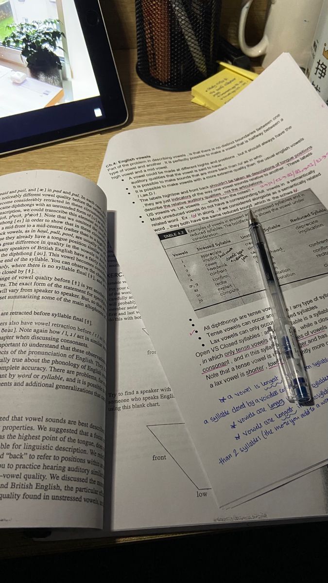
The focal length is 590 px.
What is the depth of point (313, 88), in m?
0.511
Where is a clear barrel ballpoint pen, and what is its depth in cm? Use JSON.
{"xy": [280, 321], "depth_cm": 40.6}
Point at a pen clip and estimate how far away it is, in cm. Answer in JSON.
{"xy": [281, 367], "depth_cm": 39.0}
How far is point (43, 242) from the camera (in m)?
0.399
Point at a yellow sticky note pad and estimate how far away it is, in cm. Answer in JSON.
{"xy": [222, 86], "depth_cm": 56.7}
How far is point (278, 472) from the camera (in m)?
0.353
